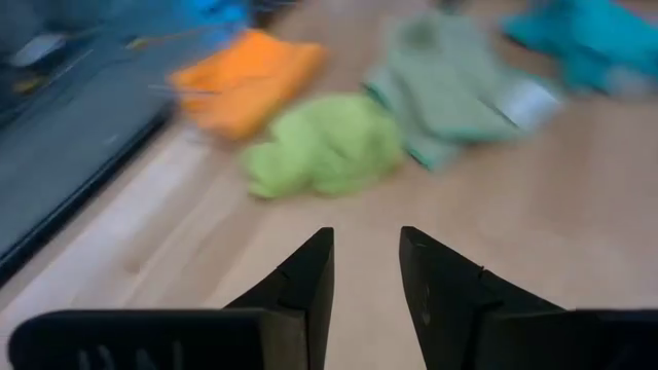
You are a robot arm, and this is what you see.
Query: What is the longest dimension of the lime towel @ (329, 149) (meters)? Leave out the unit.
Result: 0.180
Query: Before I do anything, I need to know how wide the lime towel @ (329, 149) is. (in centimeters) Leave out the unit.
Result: 11.6
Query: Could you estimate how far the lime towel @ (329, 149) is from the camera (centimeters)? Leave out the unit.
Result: 36.8
